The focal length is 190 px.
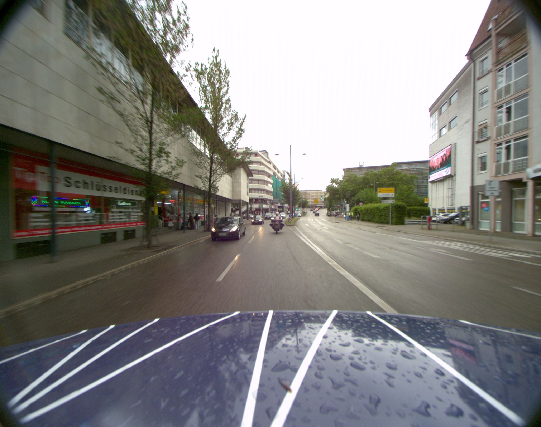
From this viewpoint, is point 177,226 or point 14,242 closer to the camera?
point 14,242

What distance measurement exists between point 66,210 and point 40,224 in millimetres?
1826

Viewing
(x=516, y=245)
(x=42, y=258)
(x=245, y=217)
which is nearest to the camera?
(x=42, y=258)

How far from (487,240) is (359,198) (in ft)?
152

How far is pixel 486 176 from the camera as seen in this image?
16.1 metres

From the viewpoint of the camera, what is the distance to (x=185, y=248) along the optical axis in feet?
31.3

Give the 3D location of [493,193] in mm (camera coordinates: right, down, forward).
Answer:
(12297, -1206, 10545)

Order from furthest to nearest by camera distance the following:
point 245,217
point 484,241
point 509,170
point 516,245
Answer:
point 245,217 > point 509,170 > point 484,241 > point 516,245

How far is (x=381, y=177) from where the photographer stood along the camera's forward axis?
6625cm

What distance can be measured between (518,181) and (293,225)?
18237 millimetres

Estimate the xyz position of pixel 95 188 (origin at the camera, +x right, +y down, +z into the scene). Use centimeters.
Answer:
(-824, -129, 890)

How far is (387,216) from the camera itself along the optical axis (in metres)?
25.3

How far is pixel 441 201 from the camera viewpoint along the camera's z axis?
3894 centimetres

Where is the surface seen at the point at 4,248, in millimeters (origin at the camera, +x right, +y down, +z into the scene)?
(-8288, 1022, 5905)

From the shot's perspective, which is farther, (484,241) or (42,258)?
(484,241)

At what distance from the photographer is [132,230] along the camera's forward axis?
1123cm

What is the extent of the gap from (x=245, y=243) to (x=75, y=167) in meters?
8.18

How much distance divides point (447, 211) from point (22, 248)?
170ft

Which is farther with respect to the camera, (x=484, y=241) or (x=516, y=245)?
(x=484, y=241)

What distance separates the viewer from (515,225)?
563 inches

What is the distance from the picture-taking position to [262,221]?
27684 mm

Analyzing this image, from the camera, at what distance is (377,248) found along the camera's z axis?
9.83 meters

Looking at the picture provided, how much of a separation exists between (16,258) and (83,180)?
144 inches
